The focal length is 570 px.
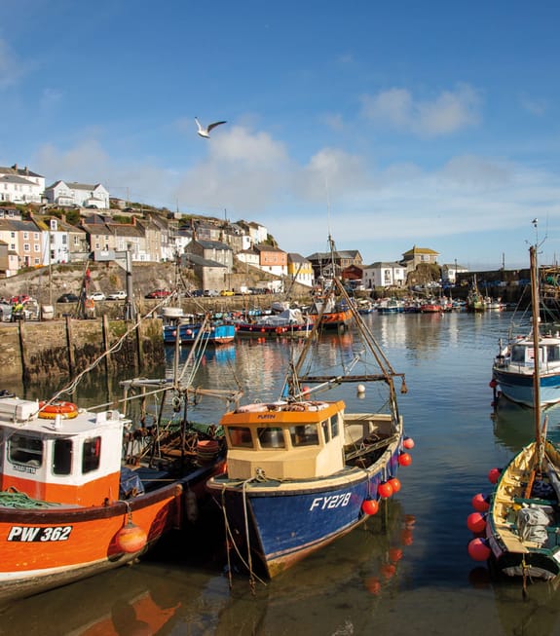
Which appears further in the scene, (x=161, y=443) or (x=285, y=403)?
(x=161, y=443)

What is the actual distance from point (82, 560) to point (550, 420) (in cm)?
1971

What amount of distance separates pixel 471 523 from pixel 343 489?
2.77 meters

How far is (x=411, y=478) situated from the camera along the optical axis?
16891 millimetres

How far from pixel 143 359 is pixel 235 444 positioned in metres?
31.3

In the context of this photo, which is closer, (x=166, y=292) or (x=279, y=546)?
(x=279, y=546)

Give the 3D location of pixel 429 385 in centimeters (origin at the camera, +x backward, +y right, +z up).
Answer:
(-3203, 842, -377)

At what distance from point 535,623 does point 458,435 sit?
471 inches

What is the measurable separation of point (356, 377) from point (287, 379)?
2.05 m

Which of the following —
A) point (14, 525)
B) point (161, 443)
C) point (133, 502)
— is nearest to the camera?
point (14, 525)

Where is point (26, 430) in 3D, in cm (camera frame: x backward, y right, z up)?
(-1097, -487, -215)

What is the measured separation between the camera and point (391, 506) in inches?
583

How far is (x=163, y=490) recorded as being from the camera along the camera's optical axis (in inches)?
483

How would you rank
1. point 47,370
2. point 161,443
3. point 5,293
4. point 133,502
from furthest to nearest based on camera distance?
point 5,293, point 47,370, point 161,443, point 133,502

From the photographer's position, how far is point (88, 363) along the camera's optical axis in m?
39.2

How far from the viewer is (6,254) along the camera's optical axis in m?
70.4

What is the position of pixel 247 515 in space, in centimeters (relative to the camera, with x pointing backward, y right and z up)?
(-1077, -61, -373)

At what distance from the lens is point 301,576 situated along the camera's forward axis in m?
11.3

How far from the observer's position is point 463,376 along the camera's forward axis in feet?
114

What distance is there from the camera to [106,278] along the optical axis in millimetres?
77750

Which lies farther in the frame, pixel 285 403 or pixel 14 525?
pixel 285 403

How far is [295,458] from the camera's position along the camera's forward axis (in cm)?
1165

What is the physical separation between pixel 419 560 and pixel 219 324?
51.0 meters
